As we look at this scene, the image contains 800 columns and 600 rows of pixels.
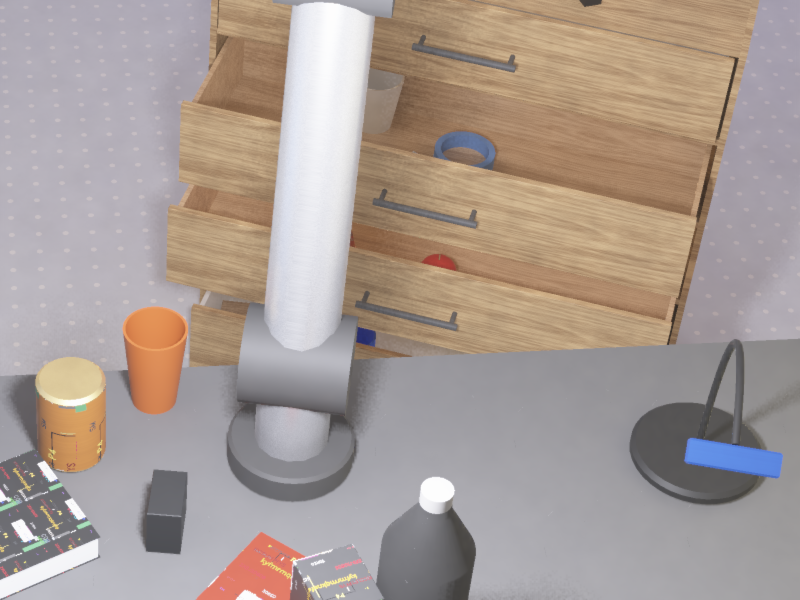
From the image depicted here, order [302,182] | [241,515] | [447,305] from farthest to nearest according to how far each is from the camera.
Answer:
[447,305], [241,515], [302,182]

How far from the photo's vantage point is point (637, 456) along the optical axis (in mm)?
2350

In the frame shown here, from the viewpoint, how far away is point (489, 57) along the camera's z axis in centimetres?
312.6

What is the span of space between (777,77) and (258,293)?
64.12 inches

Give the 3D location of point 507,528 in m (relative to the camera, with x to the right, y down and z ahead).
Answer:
(0.117, 0.248, 2.272)

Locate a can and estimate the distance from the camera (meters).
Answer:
[71,414], 2.210 meters

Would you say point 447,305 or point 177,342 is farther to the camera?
point 447,305

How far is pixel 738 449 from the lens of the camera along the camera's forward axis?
79.50 inches

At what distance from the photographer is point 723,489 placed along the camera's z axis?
7.616ft

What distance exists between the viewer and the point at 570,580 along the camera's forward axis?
222.6 cm

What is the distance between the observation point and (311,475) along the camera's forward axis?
88.82 inches

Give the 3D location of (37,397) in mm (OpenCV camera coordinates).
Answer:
(-385, 104, 2222)

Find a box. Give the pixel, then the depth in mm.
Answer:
(166, 511), 2165 mm

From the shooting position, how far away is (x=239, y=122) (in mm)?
3093

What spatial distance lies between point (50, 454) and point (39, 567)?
0.158 metres

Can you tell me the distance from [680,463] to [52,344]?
1572 millimetres

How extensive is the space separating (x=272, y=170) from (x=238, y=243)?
0.422ft

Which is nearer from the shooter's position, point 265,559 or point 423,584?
point 423,584

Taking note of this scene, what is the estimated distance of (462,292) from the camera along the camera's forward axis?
3132 millimetres
